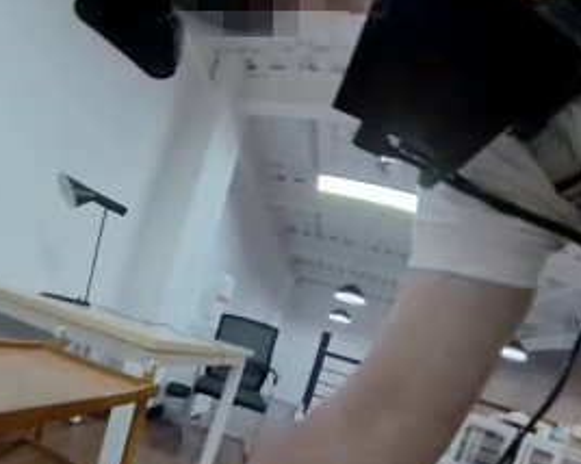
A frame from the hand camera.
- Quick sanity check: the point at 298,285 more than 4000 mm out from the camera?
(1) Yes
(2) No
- 1
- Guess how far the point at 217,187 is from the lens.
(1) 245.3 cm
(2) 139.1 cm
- 1
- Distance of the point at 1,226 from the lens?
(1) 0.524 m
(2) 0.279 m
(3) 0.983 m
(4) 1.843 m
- 3
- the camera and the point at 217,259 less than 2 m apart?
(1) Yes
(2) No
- 2
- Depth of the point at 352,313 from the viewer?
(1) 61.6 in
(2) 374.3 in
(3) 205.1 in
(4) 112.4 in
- 3
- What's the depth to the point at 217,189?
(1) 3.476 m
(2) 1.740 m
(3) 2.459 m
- 3
